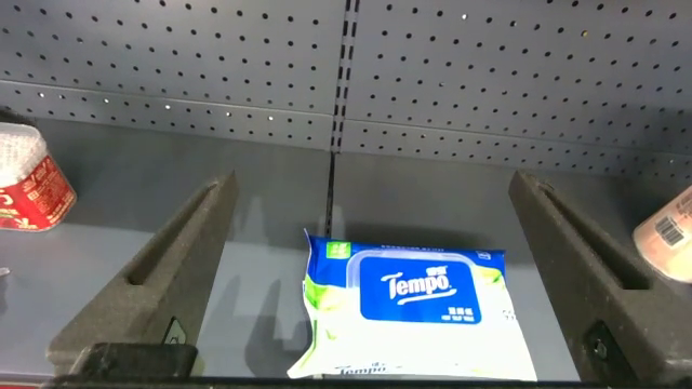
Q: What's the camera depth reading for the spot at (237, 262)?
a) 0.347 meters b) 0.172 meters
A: a) 0.347 meters
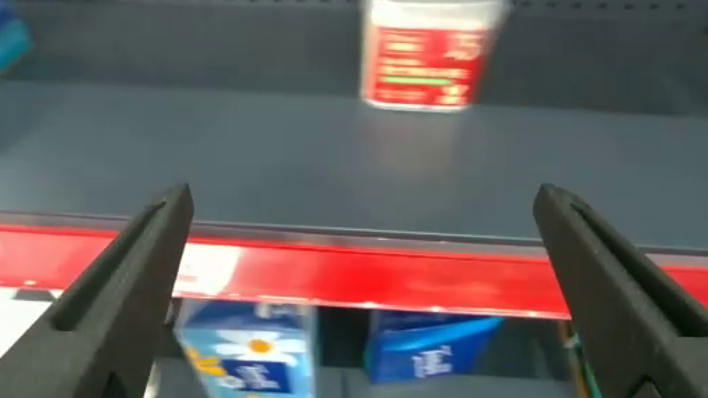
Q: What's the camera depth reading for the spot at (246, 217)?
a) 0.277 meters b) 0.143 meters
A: a) 0.277 meters
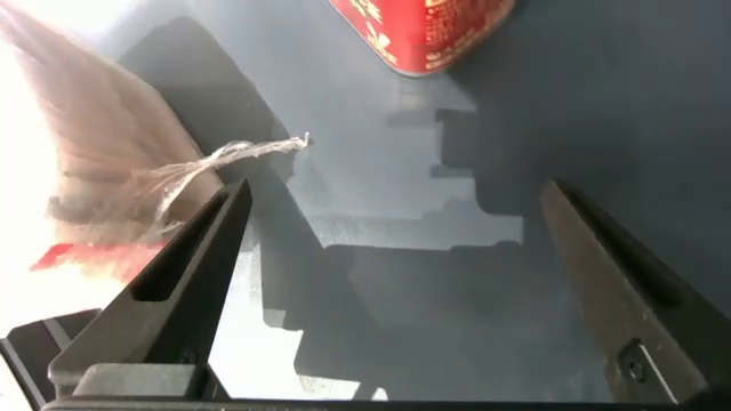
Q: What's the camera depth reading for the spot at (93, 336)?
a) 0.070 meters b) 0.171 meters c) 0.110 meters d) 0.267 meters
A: a) 0.070 meters
